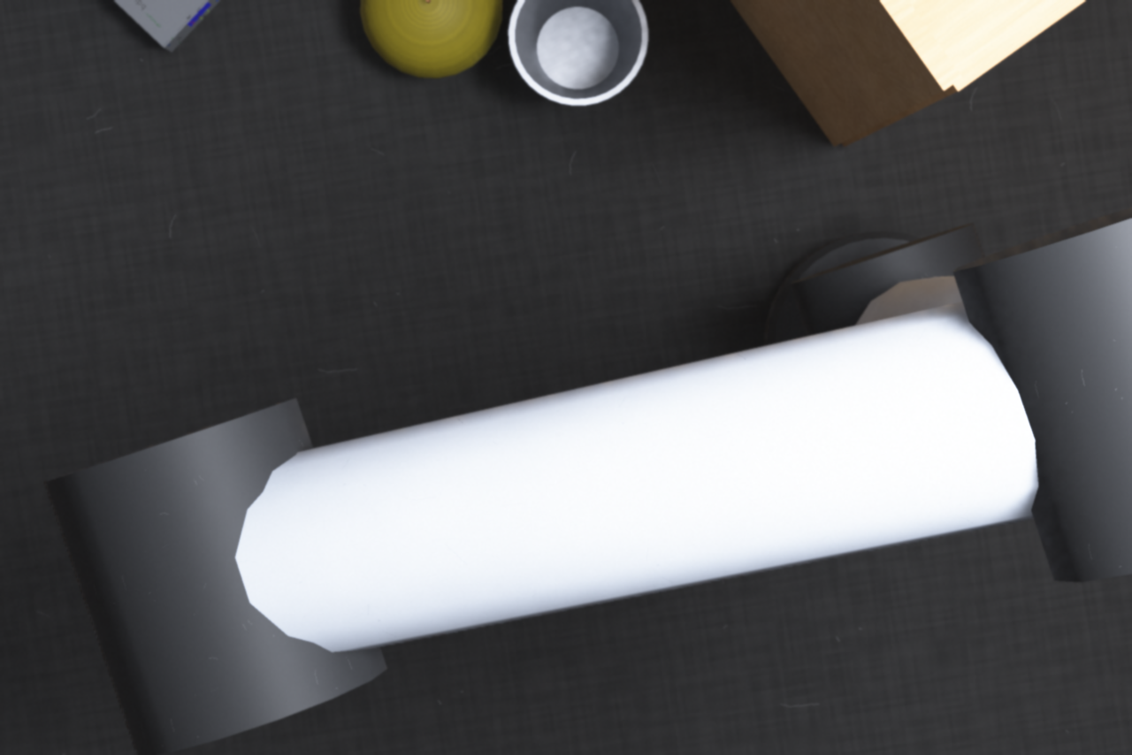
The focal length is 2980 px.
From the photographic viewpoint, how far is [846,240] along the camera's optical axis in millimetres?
1660

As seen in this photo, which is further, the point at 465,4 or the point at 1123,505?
the point at 465,4

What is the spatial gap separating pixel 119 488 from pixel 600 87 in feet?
2.136

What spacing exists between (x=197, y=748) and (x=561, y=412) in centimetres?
74.0

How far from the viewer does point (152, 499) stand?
1053 millimetres

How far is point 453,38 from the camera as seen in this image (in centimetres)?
162.4

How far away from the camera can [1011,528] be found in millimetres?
1699

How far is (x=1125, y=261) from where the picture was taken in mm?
917

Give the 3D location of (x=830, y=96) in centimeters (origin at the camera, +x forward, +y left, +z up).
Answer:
(155.4, -13.8, 14.6)

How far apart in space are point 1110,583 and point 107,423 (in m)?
0.578

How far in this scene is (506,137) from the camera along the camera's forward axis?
1.692 m

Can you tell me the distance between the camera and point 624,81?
1601 mm

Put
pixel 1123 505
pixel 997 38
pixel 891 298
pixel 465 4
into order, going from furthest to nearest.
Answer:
pixel 465 4
pixel 891 298
pixel 997 38
pixel 1123 505

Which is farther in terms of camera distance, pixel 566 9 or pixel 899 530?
pixel 566 9

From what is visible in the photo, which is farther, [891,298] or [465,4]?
[465,4]

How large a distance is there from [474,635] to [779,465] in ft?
2.439

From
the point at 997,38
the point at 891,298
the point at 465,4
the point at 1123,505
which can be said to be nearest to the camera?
the point at 1123,505

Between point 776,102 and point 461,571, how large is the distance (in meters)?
0.718

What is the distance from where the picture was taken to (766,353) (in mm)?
1003

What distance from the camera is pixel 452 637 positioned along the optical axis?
5.581 feet

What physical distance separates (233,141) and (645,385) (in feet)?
2.376

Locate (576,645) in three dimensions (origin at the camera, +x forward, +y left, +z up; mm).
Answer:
(1701, -6, -153)

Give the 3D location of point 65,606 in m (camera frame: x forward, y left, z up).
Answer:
(1.701, 0.285, -0.131)
